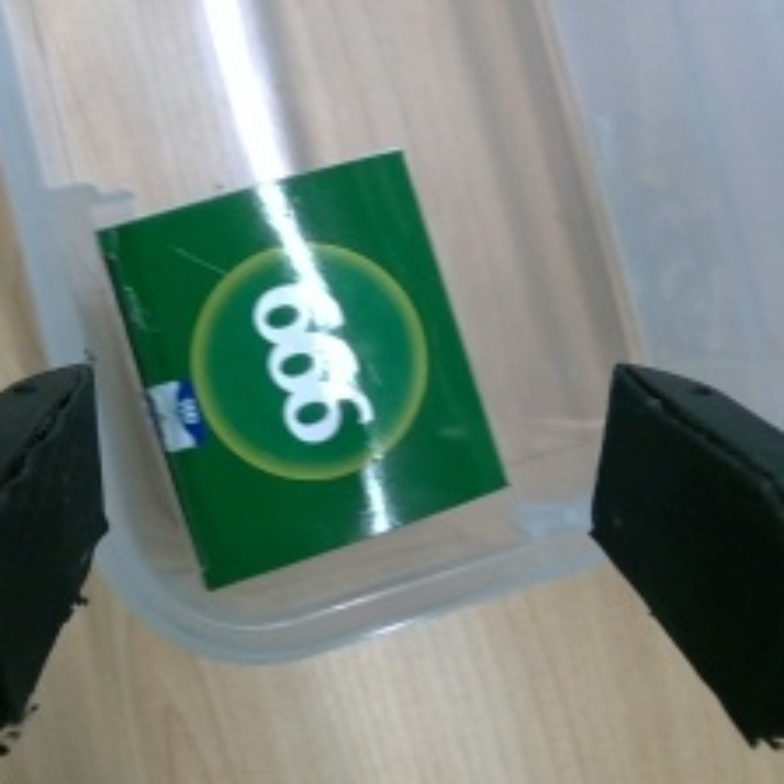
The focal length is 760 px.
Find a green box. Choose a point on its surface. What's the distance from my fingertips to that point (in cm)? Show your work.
Where the fingertips would meet: at (345, 407), depth ≈ 11.2 cm
Green box: at (327, 439), depth ≈ 17.1 cm
Ahead = object depth - fingertip depth = 17.1 - 11.2 = 5.9 cm
Right of the fingertips ≈ 0.1 cm
Down from the fingertips ≈ 1.1 cm
Total distance = sqrt(ahead^2 + right^2 + down^2) = sqrt(5.9^2 + 0.1^2 + 1.1^2) = 6.0 cm
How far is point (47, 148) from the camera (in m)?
0.248
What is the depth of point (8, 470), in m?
0.073
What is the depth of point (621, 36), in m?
0.282
